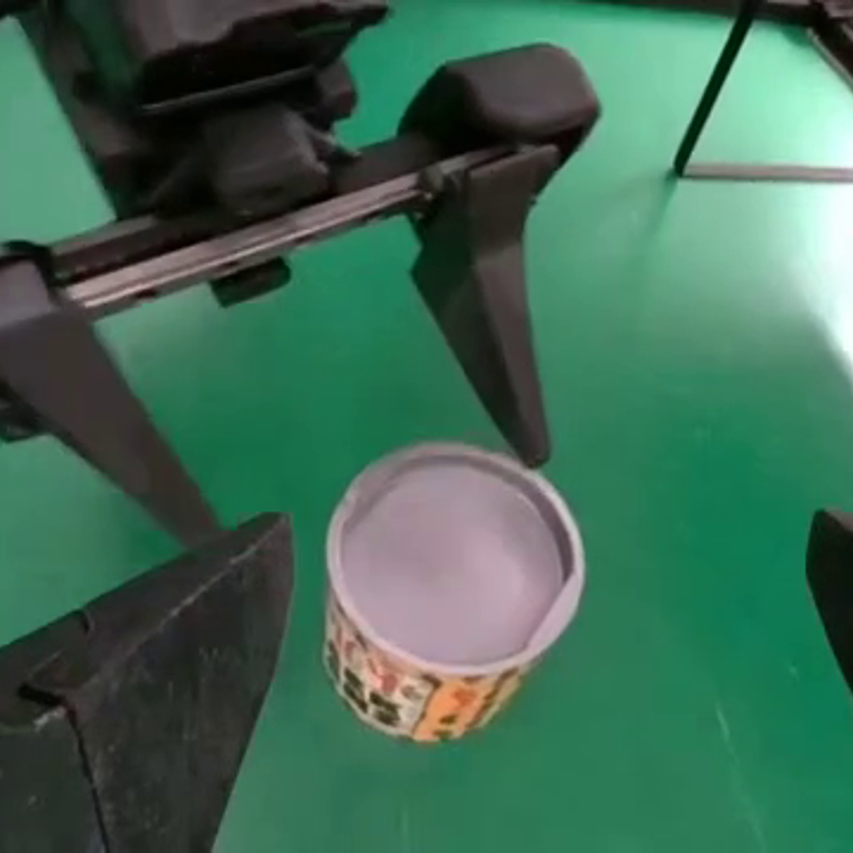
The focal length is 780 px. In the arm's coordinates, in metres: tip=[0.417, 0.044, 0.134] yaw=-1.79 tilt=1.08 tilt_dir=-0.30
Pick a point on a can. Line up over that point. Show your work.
Can: pixel (451, 588)
Going straight down, the gripper lands at: (457, 807)
Offset right in the image ~ -0.009 m
Offset up in the image ~ 0.038 m
Image right, in the arm's axes = (cos(yaw), sin(yaw)) = (cos(-1.79), sin(-1.79)) = (-0.217, -0.976)
Image up, in the arm's axes = (-sin(yaw), cos(yaw)) = (0.976, -0.217)
Move = offset right * image right + offset up * image up = -0.009 * (-0.217, -0.976) + 0.038 * (0.976, -0.217) = (0.039, 0.001) m
Goal = tip + move = (0.417, 0.044) + (0.039, 0.001) = (0.456, 0.045) m
Distance to move = sqrt(0.039**2 + 0.001**2) = 0.039 m
Lined up before the move (within 0.02 m)? 0.039 >= 0.02, so no
